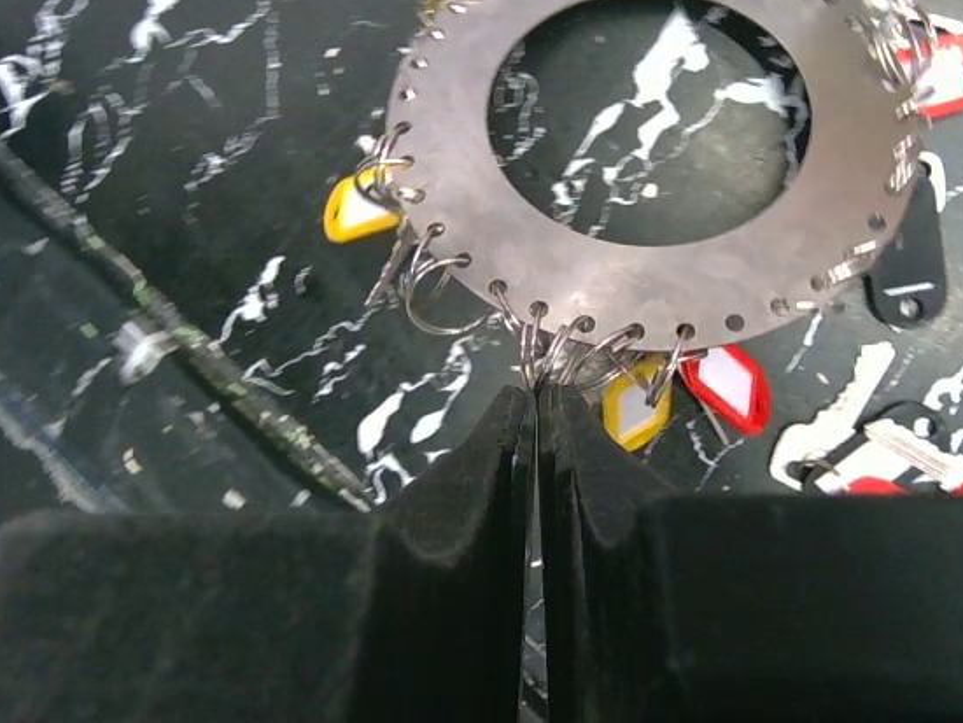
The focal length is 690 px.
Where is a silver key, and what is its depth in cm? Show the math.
Location: (808, 442)
Edges: (775, 479), (893, 352)
Span in pixels = √((893 - 775)² + (479 - 352)²) = 173 px
Actual span ≈ 5.3 cm
Distance from the camera = focal length × actual span / span in pixels = 690 × 5.3 / 173 = 21.1 cm
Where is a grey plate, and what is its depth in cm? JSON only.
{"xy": [734, 275], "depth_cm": 15.7}
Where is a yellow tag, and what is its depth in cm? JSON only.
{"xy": [632, 424], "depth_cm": 22.2}
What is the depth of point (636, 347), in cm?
15.1
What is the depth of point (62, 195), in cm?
26.4
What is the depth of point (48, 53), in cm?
26.0
